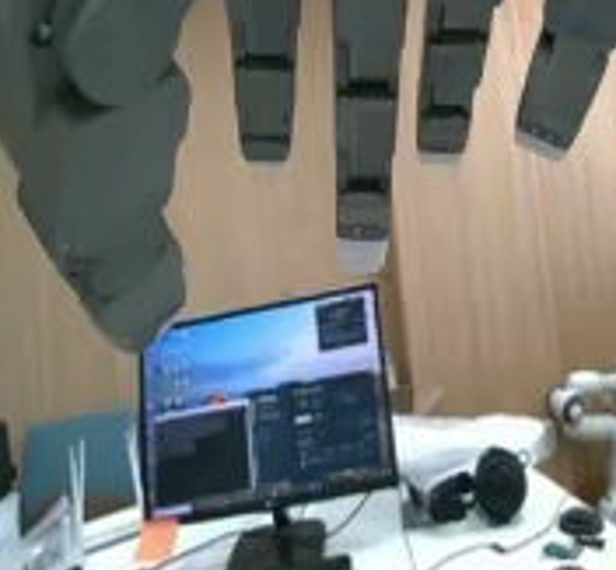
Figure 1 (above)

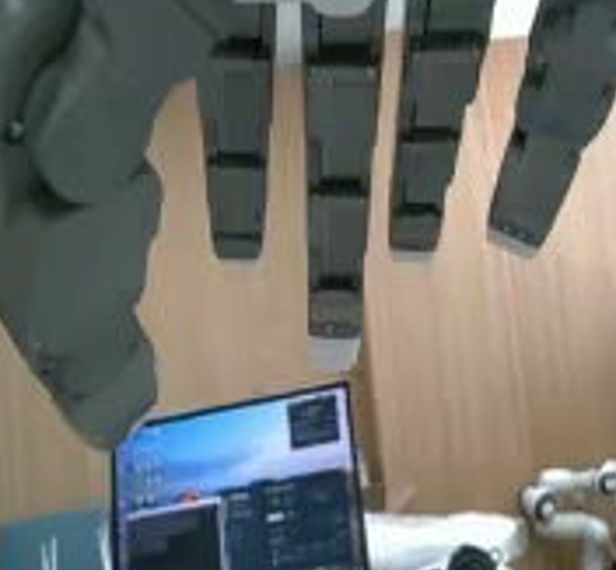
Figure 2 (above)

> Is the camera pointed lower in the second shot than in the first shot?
No
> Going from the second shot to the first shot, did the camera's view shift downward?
Yes
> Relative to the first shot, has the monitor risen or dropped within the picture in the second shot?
Dropped
